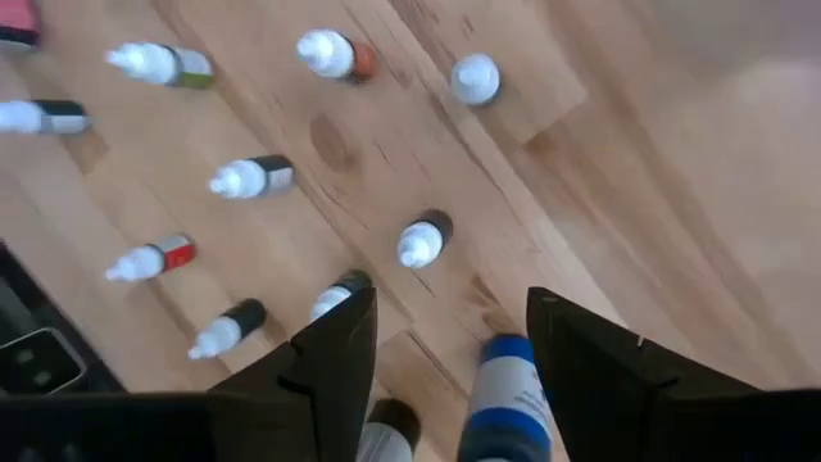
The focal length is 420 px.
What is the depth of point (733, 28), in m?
0.15
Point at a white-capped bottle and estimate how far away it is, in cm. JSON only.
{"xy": [39, 116], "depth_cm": 22.3}
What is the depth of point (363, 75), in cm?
19.1
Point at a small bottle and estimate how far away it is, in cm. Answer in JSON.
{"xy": [240, 320], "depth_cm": 23.2}
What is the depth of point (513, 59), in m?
0.18
